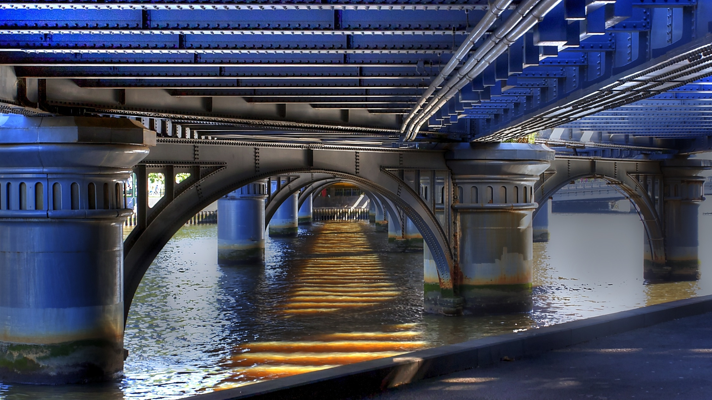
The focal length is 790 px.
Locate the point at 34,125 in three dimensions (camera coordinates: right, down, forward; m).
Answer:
(-4.50, -1.04, 11.17)

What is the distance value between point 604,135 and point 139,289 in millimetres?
14055

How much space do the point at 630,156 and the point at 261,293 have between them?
45.3ft

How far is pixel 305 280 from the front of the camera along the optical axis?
83.7ft

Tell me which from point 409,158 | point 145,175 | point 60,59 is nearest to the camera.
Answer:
point 60,59

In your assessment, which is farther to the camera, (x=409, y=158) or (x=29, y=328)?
(x=409, y=158)

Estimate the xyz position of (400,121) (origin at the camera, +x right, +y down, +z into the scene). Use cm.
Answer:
(91, -161, 1630)

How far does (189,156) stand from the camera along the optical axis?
572 inches

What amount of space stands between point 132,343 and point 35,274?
450cm

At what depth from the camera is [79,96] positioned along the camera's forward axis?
36.7 ft

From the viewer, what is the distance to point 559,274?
89.1ft

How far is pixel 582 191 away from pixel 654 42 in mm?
67692

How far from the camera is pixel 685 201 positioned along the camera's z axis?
28020 mm

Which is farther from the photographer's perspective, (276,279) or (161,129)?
(276,279)

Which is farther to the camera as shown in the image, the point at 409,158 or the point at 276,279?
the point at 276,279

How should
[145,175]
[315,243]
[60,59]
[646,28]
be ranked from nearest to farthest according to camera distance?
[646,28]
[60,59]
[145,175]
[315,243]

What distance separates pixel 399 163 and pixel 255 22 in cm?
1159

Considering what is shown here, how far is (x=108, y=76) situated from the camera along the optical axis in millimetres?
10094

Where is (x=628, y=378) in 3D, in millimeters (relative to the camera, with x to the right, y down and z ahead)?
(2835, 1866, 8206)

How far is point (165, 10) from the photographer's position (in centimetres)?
767

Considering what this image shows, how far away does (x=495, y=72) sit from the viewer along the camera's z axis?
1043 cm

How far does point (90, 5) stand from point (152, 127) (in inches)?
284

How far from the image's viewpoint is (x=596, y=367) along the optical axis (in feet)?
28.2
